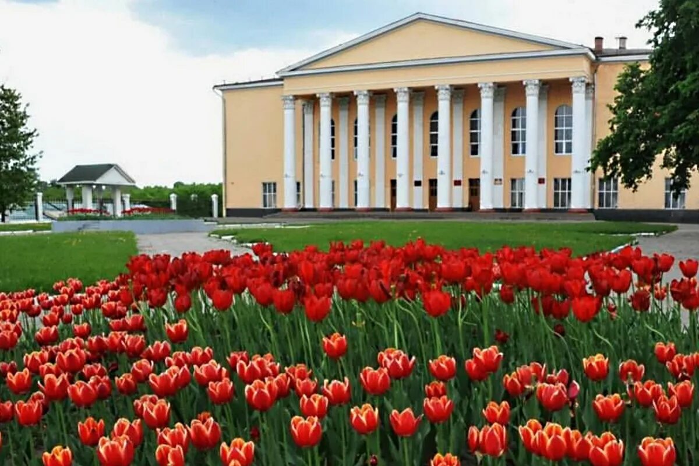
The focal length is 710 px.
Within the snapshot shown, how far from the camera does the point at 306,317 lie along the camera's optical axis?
362 centimetres

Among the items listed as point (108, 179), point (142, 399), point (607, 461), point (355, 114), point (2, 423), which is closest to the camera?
point (607, 461)

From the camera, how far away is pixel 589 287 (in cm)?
420

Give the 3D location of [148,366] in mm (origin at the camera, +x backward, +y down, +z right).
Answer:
(-2887, 546, -821)

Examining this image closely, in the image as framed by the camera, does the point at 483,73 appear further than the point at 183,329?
Yes

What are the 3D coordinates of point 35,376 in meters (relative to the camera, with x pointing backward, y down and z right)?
(-3.70, 0.75, -1.64)

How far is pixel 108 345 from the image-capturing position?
3443mm

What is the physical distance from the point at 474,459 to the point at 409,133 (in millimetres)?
46198

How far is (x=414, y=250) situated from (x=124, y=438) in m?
3.06

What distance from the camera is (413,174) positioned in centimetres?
4822

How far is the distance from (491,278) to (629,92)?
2204 cm

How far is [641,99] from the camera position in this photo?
72.6 ft

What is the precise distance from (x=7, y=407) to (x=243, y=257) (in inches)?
96.4

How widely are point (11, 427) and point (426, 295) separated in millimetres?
1922

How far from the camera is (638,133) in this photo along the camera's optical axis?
21.8 meters

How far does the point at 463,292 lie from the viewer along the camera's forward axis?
4.15m

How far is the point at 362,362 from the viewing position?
136 inches

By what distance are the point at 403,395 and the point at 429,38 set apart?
151 ft

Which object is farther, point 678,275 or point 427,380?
point 678,275

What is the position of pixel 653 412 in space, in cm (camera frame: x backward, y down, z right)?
(-254, 64, 109)

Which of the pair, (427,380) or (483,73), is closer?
(427,380)

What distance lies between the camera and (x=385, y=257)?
181 inches

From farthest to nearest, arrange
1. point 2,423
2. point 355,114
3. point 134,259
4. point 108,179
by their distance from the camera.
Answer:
point 355,114 > point 108,179 > point 134,259 > point 2,423
